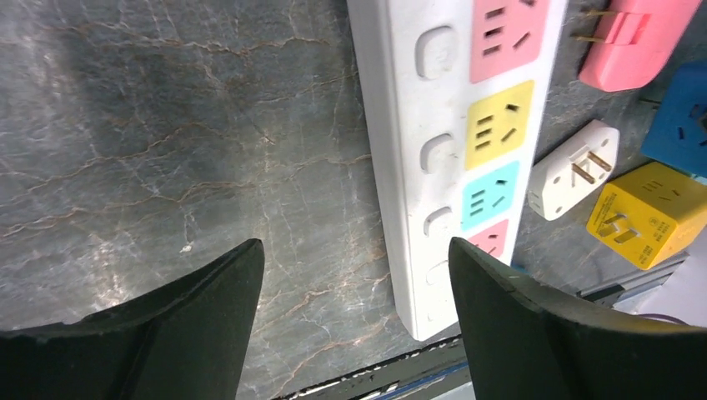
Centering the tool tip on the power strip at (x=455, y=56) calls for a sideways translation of 3.5 centimeters right.
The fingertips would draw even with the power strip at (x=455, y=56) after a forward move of 3.6 centimeters.
